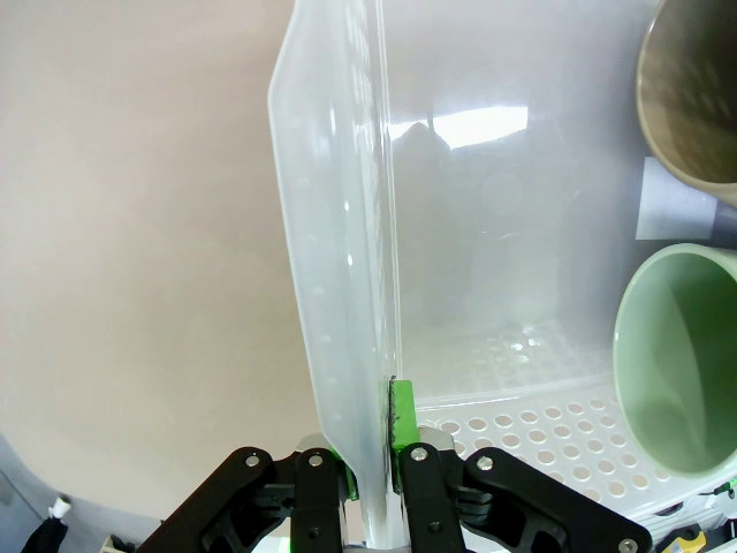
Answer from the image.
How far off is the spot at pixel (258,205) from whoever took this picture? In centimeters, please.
17.1

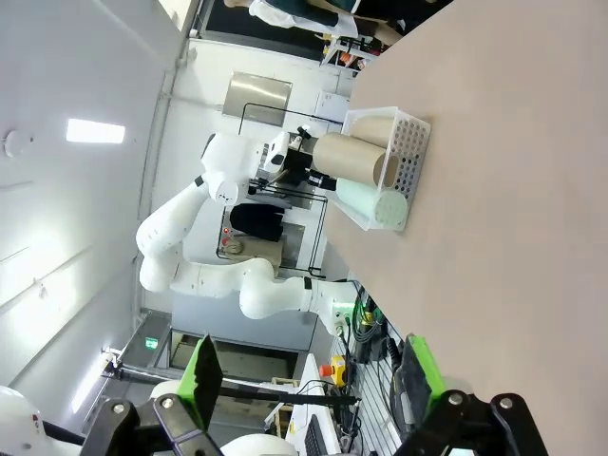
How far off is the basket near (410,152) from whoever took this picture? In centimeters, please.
53.9

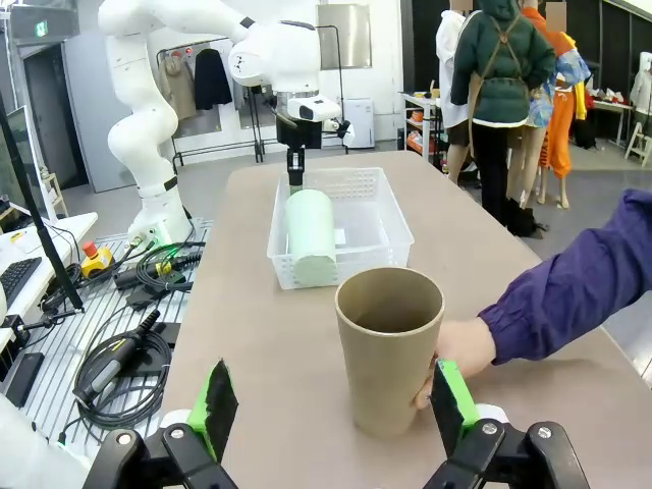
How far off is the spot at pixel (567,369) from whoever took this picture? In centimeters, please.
37.8

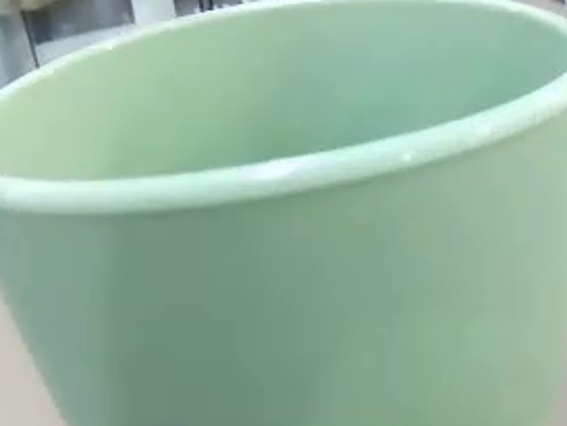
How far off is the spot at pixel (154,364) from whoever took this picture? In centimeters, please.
7.1

